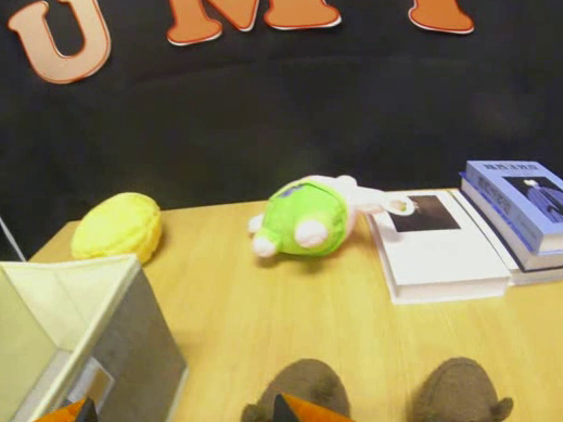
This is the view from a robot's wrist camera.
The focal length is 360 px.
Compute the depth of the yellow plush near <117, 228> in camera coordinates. 51.3 cm
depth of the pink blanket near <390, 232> I can't see the pink blanket here.
